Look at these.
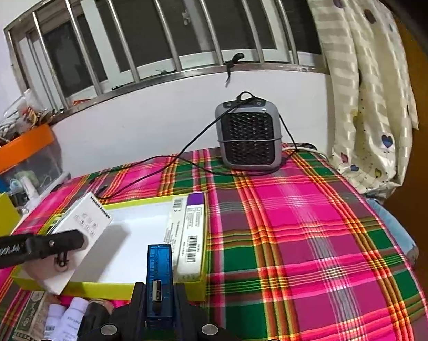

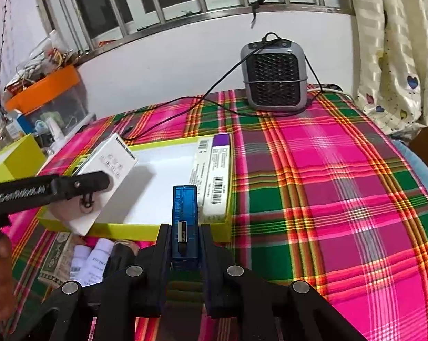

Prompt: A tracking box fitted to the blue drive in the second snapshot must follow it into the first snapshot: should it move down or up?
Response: Down.

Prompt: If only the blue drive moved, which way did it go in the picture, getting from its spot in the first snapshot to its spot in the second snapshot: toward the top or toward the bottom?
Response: Toward the top.

